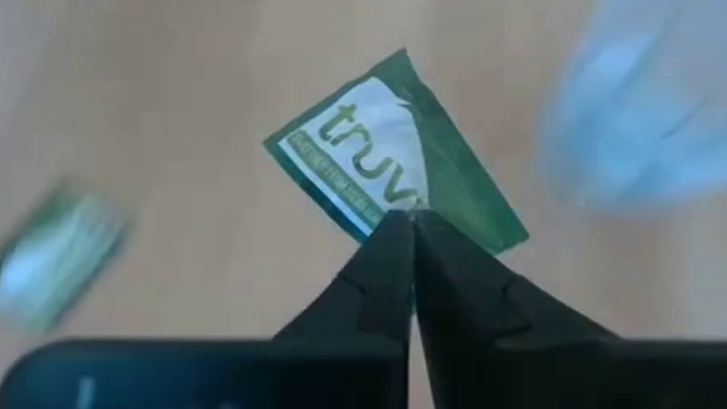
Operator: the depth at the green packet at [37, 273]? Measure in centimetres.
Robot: 20.9
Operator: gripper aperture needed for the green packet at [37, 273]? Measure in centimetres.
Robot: 4.0
